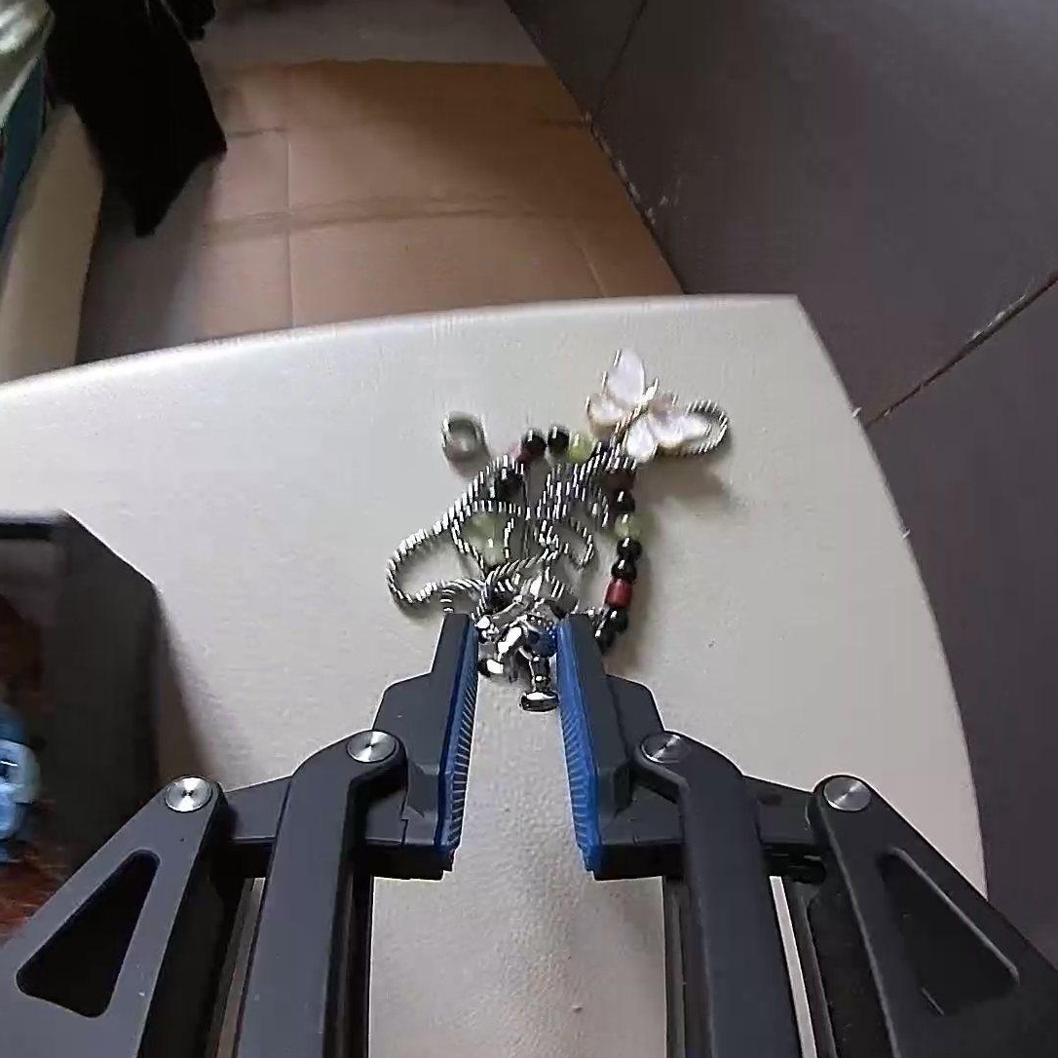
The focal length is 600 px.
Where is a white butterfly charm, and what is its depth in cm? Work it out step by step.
Pixel: (630, 409)
Opposite edges: (602, 383), (694, 452)
Span in the image = √((694 - 602)² + (452 - 383)²) = 115 px
Actual span ≈ 3.9 cm
Distance from the camera = focal length · actual span / span in the image = 600 · 3.9 / 115 = 20.3 cm
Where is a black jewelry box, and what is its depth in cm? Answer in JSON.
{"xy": [89, 602], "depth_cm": 9.7}
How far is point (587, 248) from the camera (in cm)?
84.7
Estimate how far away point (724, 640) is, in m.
0.174
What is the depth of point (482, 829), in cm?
13.9
